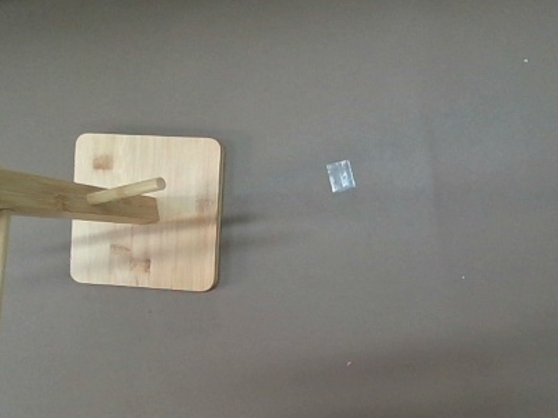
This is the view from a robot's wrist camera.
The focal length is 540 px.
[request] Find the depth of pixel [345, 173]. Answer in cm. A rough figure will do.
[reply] 55 centimetres.
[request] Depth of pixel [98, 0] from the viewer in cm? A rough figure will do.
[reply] 63 centimetres.
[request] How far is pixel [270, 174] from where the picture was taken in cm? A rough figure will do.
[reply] 57 centimetres.
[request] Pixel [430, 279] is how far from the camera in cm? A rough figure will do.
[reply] 53 centimetres.
